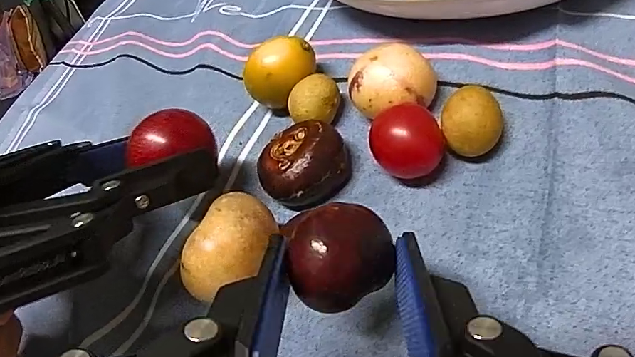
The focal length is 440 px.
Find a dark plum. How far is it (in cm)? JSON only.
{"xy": [340, 255], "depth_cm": 10.7}
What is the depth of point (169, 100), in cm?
29.3
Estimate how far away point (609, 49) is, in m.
0.18
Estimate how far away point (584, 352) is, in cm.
10.8
